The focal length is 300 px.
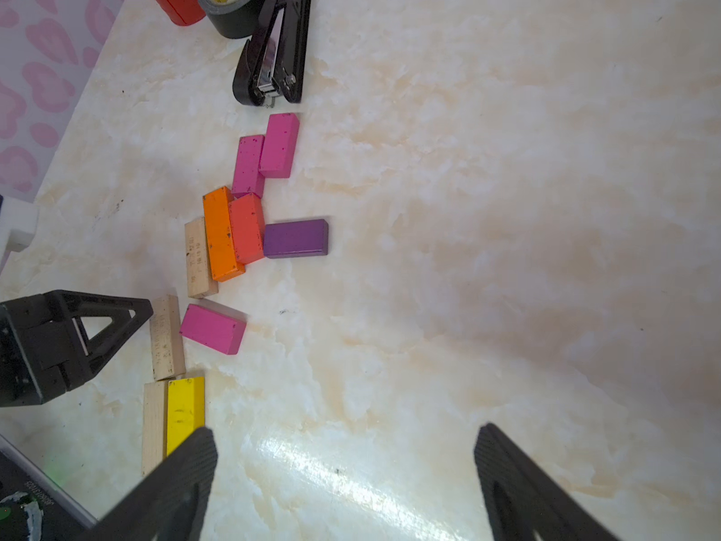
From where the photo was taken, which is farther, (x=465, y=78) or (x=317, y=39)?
(x=317, y=39)

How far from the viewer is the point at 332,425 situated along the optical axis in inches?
9.67

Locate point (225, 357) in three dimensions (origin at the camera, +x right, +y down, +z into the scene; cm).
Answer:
(-12.8, 7.7, 27.9)

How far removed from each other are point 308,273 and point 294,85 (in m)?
0.186

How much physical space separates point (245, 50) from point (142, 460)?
0.394 m

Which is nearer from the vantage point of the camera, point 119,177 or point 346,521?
point 346,521

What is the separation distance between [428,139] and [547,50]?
4.68 inches

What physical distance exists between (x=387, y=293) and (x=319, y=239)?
74mm

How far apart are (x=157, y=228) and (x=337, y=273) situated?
0.742 ft

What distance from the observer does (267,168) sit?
11.63 inches

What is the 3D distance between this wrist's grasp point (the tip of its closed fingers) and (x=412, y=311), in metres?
0.164

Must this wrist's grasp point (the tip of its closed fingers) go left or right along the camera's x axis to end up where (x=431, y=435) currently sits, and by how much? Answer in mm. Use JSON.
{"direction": "right", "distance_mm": 58}

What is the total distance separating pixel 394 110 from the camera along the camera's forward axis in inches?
11.56

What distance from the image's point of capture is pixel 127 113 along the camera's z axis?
38.7cm

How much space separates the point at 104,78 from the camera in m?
0.416

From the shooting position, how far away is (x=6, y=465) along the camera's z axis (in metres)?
0.302

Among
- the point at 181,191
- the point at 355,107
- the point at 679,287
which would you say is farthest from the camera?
the point at 181,191

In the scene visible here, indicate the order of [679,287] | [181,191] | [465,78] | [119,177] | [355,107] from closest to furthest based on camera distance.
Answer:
[679,287] → [465,78] → [355,107] → [181,191] → [119,177]

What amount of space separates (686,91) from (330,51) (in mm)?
301

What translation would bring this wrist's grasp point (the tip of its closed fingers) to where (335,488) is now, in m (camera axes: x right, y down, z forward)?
(-0.014, 0.108, 0.141)

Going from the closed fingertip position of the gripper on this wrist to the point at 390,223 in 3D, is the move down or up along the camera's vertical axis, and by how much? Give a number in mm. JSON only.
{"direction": "up", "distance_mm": 89}

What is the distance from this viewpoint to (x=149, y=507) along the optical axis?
6.2 cm

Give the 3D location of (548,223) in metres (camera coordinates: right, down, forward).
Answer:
(0.142, -0.033, 0.242)

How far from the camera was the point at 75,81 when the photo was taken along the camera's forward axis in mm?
472

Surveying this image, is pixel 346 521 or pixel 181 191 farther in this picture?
pixel 181 191

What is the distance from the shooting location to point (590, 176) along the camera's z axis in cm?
24.3

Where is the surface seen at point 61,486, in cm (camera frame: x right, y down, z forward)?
(-31.1, 20.9, 29.2)
